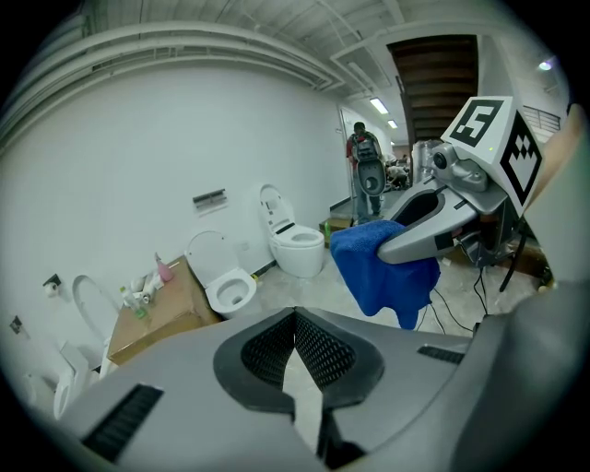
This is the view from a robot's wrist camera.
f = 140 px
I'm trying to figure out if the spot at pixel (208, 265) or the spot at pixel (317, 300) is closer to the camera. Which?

The spot at pixel (208, 265) is closest.

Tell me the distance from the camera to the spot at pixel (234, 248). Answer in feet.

I'd say 4.8 ft.

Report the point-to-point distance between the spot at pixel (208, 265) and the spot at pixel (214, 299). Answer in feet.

It's about 0.9 ft.

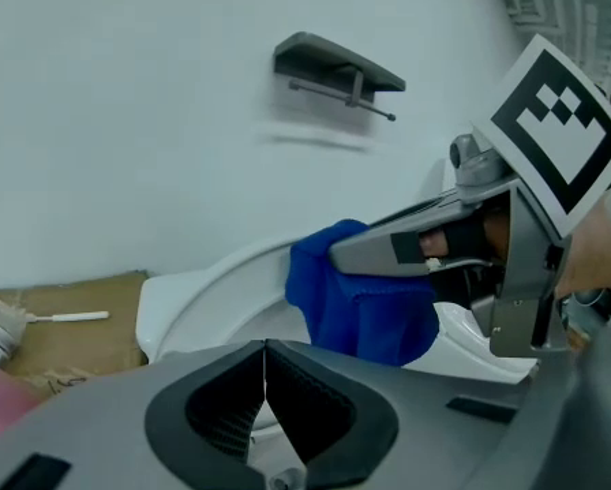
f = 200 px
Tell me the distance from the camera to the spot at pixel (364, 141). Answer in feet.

I'd say 1.7 ft.

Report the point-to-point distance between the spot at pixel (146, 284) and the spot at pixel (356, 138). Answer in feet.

It's about 1.8 ft.

